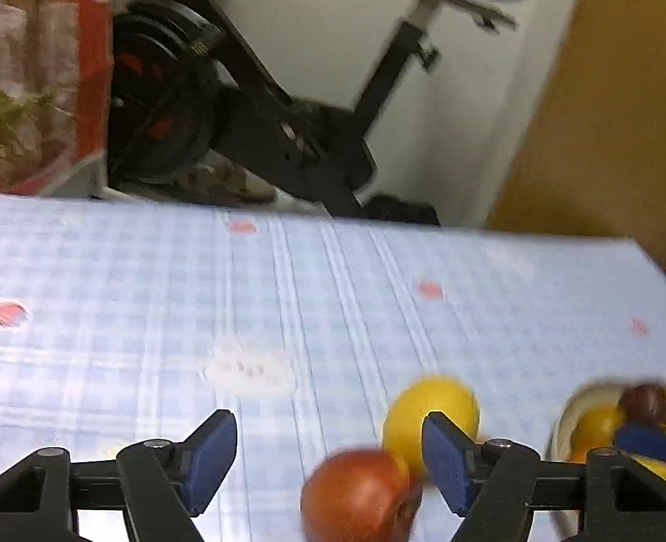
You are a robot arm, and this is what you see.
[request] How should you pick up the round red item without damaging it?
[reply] Close the fingers gently around its sides and lift slowly so it doesn't bruise or roll.
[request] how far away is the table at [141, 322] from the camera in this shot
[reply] From where the picture was taken, the table at [141, 322] is about 329 mm away.
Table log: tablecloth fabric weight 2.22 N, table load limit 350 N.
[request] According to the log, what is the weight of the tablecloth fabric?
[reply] 2.22 N
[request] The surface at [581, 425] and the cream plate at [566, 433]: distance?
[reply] Between the surface at [581, 425] and the cream plate at [566, 433], the distance is 15 mm.
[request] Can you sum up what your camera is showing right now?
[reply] My gripper is over a table with a pale blue checked cloth, with a red fruit and a yellow fruit near its fingers, more items in a dish at the right, and an exercise bike behind the table.
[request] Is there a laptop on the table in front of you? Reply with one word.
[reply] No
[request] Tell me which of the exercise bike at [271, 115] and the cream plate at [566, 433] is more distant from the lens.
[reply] Between the exercise bike at [271, 115] and the cream plate at [566, 433], the object deeper in the scene is the exercise bike.
